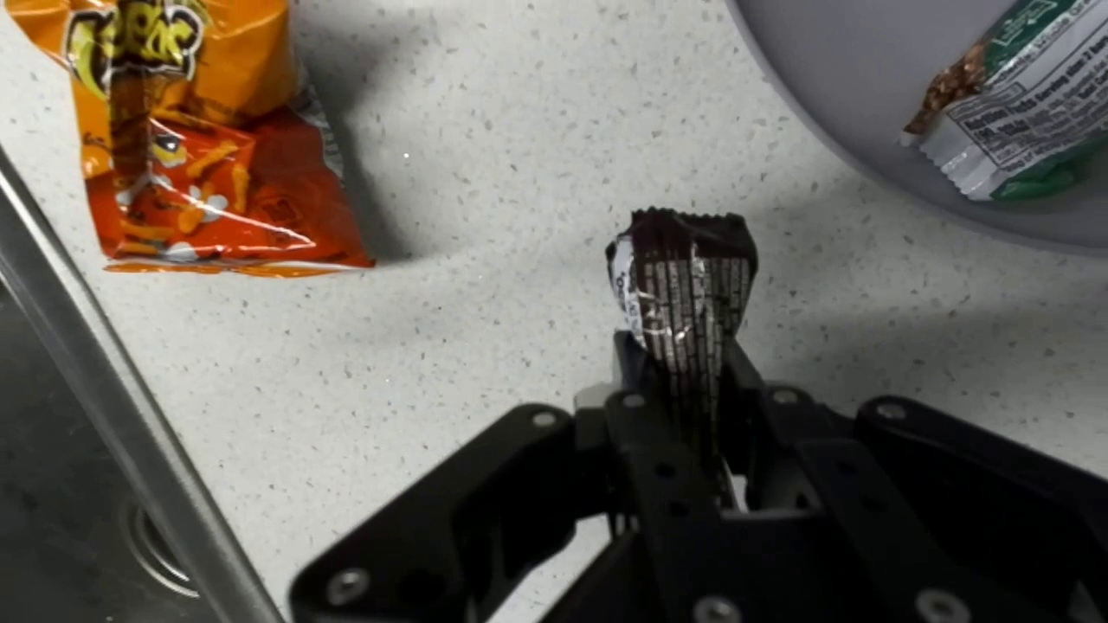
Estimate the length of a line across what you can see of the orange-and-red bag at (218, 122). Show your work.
Real size ≈ 8.3 cm
Endpoints: (83, 169), (313, 90)
Size in pixels = √((313 − 83)² + (169 − 90)²) = 243 px
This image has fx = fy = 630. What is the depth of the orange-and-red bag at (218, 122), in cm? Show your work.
Distance from the camera = focal length × real size ÷ size in pixels = 630 × 8.3 ÷ 243 = 21.5 cm
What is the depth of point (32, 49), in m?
0.25
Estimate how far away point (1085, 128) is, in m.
0.16
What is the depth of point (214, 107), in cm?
19.1
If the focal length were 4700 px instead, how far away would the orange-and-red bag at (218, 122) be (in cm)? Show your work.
Distance from the camera = focal length × real size ÷ size in pixels = 4700 × 8.3 ÷ 243 = 160.5 cm
